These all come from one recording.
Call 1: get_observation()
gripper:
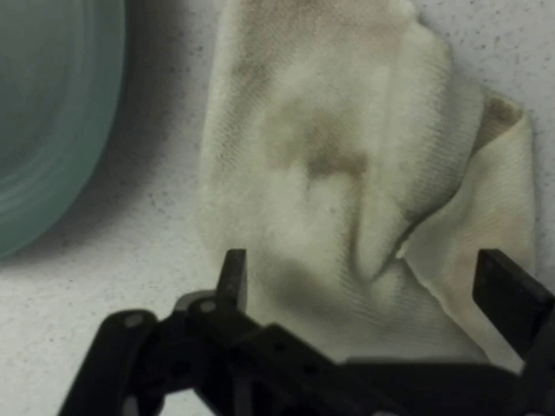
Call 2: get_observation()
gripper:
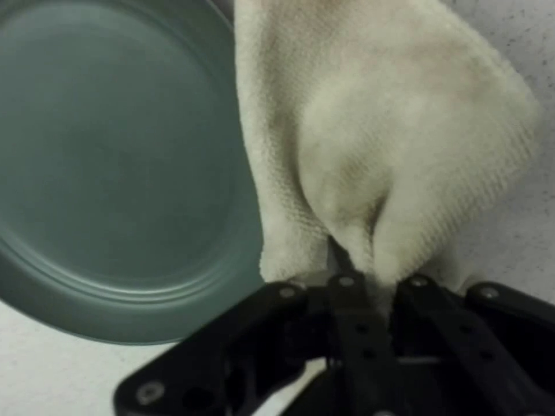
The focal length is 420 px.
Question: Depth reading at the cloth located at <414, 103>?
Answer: 0.142 m or so.

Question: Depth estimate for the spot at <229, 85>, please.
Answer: Its depth is about 0.235 m.

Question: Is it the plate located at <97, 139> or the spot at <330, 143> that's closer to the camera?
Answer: The spot at <330, 143>, I think.

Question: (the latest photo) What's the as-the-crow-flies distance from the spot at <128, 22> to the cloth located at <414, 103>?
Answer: Estimated: 0.167 m.

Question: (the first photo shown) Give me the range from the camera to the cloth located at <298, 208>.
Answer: It's about 0.172 m away.

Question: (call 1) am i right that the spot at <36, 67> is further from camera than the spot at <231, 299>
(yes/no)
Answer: yes

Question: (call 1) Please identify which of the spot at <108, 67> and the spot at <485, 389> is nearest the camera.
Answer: The spot at <485, 389> is in front.

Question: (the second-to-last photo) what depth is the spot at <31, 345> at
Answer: It's roughly 0.261 m from the lens.

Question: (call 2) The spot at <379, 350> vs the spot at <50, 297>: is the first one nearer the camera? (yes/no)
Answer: yes

